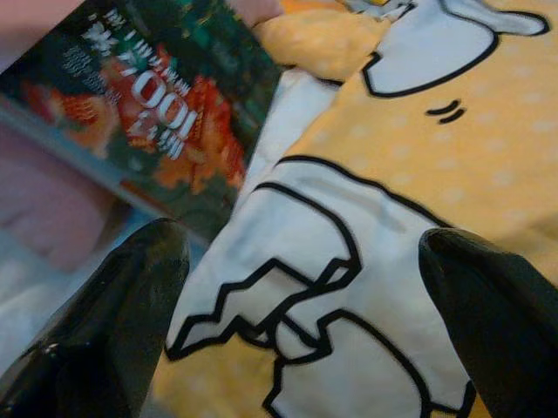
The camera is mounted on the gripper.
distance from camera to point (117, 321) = 61 millimeters
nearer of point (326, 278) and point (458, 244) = point (458, 244)
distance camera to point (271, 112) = 306 millimeters
